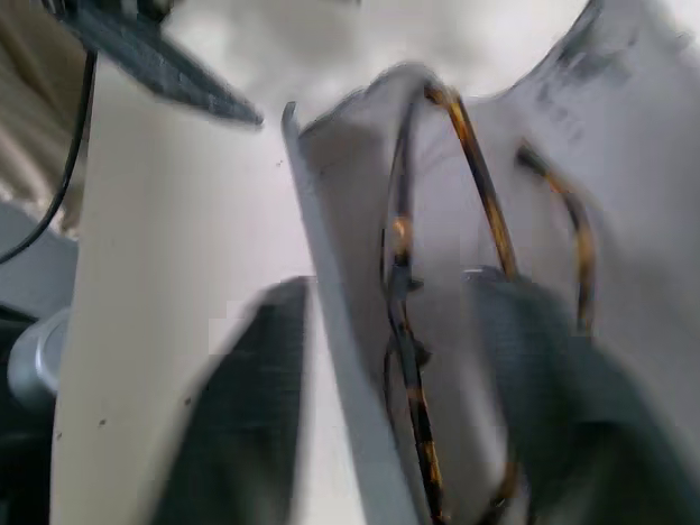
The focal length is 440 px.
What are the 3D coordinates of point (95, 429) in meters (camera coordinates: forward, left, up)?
(0.171, 0.100, -0.066)

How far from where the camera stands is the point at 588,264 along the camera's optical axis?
0.445ft

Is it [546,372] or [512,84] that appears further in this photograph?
[512,84]

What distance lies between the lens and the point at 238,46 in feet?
0.75

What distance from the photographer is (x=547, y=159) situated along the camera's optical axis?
0.503 feet

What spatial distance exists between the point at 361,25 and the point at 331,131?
62 mm

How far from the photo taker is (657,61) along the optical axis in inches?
6.02

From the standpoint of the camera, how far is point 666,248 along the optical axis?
0.13 m

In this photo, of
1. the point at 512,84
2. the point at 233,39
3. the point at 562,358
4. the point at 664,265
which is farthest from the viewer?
the point at 233,39

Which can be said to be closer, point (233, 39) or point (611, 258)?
point (611, 258)

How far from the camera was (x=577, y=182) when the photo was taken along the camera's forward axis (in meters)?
0.15

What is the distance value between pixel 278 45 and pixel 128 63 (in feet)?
0.34

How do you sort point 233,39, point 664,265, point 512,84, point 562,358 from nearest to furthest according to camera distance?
point 562,358 → point 664,265 → point 512,84 → point 233,39

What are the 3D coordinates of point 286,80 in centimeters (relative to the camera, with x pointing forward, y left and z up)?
(20.7, 3.0, 8.6)

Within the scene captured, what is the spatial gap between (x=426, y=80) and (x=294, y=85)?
2.44 inches

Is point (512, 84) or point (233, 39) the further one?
point (233, 39)

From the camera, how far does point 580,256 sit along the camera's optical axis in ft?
0.45

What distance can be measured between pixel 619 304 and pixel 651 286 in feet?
0.03

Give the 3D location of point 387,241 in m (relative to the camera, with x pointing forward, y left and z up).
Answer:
(0.154, -0.013, 0.007)

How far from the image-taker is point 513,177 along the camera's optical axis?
0.15 metres

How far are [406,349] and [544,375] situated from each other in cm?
6.4

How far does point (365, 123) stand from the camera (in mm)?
181

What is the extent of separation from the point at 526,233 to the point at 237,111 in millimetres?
100
